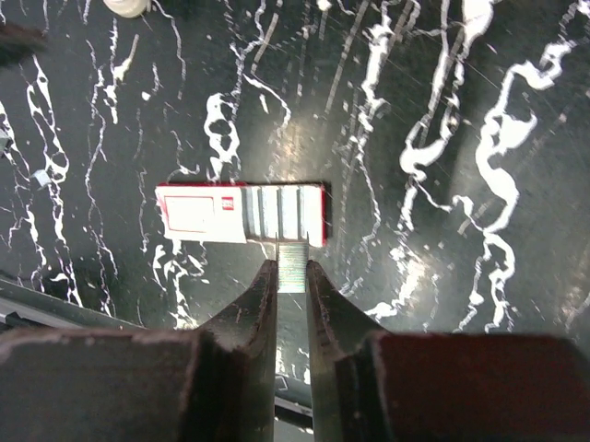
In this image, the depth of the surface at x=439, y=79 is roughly 192 mm.
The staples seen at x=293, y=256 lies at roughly 141 mm from the camera.
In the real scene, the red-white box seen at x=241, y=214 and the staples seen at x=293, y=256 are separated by 107 mm, point to point.
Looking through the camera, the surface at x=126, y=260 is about 302 mm away.
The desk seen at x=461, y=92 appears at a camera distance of 191 mm.
